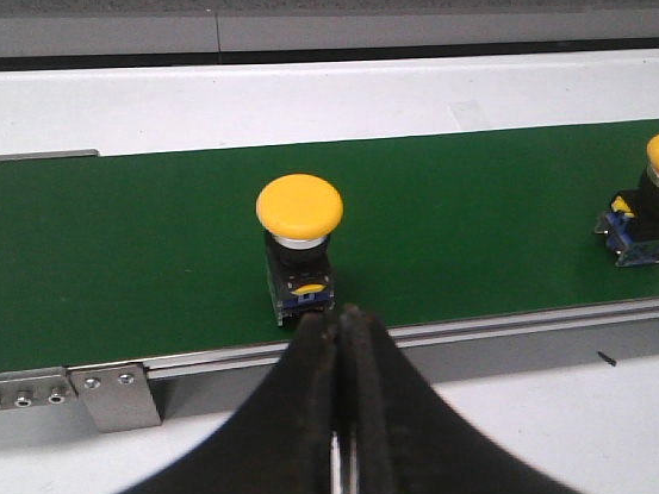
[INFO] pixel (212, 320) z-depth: 11.9 inches
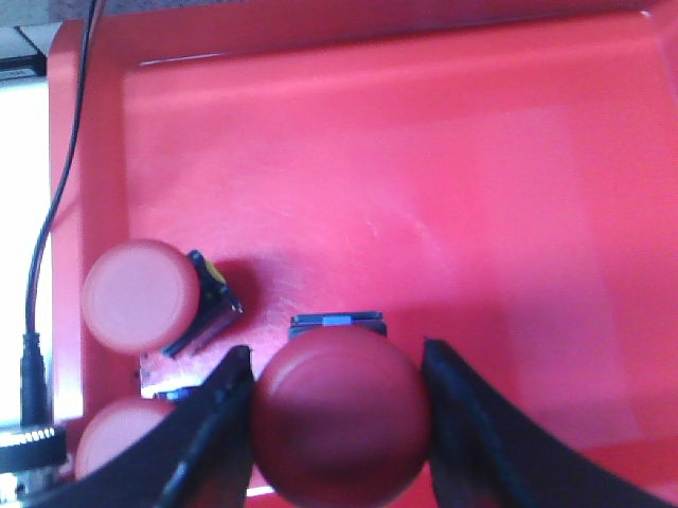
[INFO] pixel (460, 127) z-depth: 10.5 inches
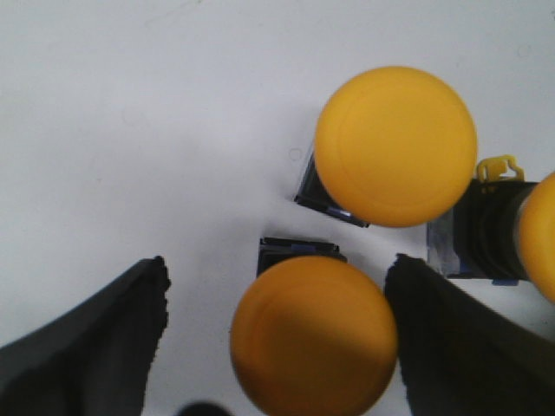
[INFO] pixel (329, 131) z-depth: 4.0 inches
